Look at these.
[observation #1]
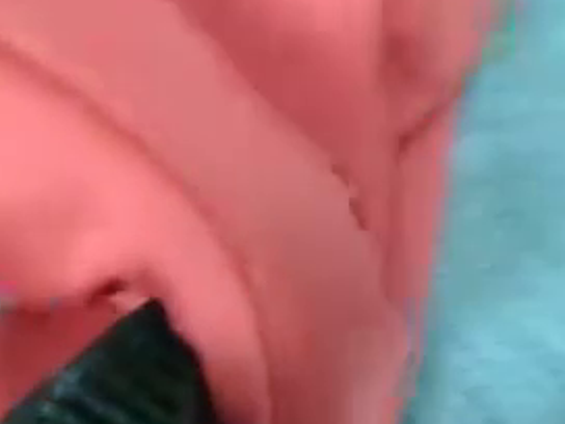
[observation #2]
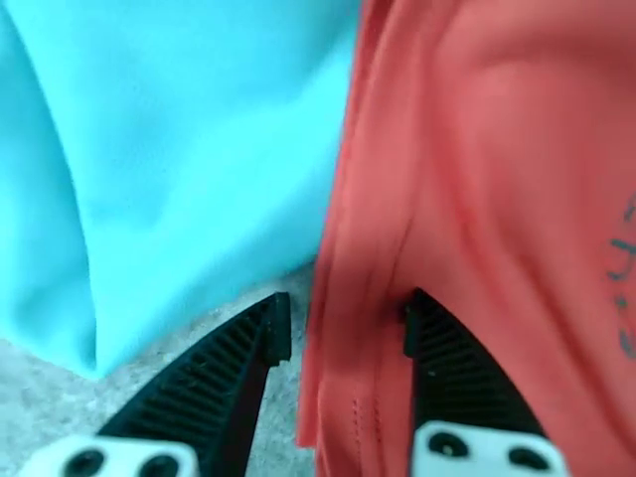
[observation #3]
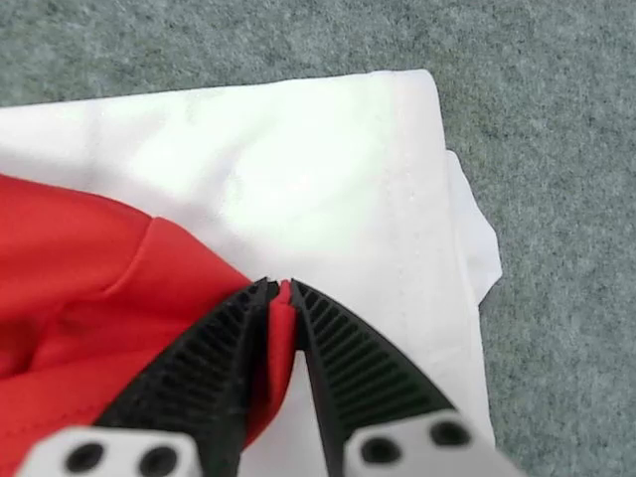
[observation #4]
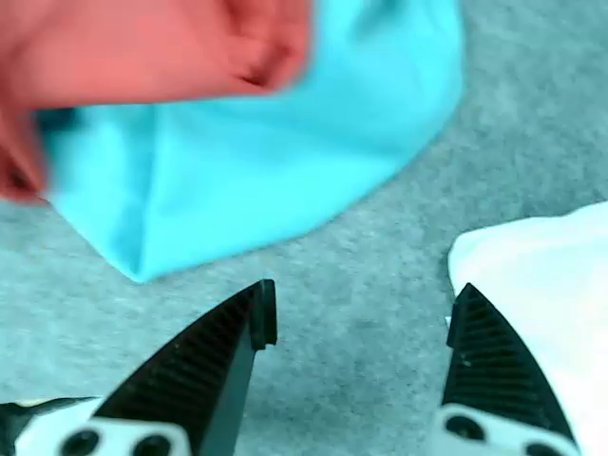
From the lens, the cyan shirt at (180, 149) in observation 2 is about 12.2 centimetres away.
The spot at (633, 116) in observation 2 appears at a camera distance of 11.7 centimetres.
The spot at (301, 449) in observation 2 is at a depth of 15.2 centimetres.
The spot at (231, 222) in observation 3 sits 14.7 centimetres from the camera.
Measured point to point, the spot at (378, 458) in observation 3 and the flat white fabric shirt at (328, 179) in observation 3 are 9.4 centimetres apart.
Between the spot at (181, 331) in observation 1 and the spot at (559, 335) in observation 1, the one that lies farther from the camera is the spot at (559, 335) in observation 1.
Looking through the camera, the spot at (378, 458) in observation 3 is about 7.7 centimetres away.
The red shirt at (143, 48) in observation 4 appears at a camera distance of 17.8 centimetres.
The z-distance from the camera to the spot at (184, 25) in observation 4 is 17.5 centimetres.
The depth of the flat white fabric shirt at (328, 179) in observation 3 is 15.2 centimetres.
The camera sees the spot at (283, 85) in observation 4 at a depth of 18.7 centimetres.
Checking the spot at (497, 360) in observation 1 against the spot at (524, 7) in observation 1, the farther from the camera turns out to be the spot at (497, 360) in observation 1.
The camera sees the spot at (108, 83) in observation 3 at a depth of 14.5 centimetres.
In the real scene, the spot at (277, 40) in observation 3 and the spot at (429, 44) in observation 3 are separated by 6.3 centimetres, point to point.
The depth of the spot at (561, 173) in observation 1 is 17.3 centimetres.
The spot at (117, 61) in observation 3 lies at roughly 14.7 centimetres from the camera.
